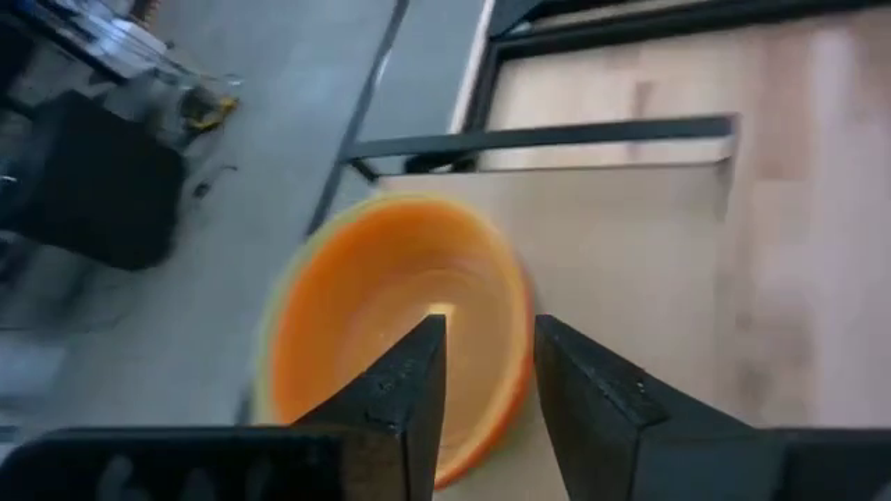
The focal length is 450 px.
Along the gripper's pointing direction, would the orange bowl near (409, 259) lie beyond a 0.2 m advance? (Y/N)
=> N
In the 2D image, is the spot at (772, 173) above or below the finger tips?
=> above
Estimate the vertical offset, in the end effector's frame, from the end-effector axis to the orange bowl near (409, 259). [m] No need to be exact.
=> 0.02 m down
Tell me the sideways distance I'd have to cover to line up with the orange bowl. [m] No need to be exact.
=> 0.03 m left
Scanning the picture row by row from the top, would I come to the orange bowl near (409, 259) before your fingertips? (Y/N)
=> Y
